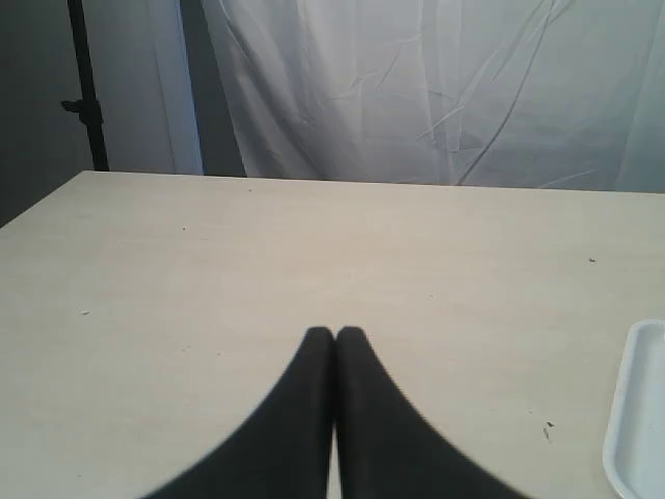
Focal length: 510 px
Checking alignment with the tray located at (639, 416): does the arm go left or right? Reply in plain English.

Right, as far as I can tell.

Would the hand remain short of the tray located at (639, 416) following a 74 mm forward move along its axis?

yes

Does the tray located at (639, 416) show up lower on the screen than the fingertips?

Yes.

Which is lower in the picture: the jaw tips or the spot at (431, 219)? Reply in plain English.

The jaw tips are lower in the picture.

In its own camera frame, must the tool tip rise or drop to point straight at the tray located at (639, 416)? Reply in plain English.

It's down.

